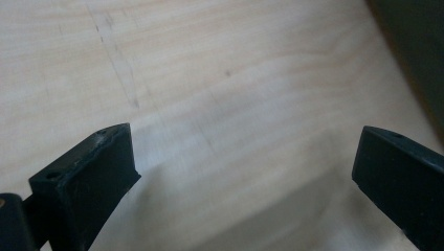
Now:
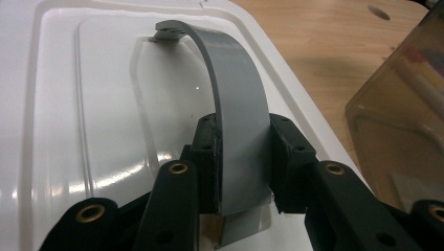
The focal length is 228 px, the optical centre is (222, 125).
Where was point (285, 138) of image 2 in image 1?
on the gripper
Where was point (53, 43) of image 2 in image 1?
out of view
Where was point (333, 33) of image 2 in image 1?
out of view
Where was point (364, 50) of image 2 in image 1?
out of view
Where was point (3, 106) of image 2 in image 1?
out of view
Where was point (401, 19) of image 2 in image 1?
out of view
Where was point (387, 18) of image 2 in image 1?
out of view
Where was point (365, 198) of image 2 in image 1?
on the gripper
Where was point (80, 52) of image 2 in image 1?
out of view
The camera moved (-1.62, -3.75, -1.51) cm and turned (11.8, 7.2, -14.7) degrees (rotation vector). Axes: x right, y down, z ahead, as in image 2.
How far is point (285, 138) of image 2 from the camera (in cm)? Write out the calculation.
Same point in image 1: it moves with the camera, so can't triangulate
Depth by eye ~ 8.2 cm
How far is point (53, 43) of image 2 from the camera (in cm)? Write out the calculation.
Same point in image 1: out of view, so can't triangulate
Depth by eye ~ 18.1 cm
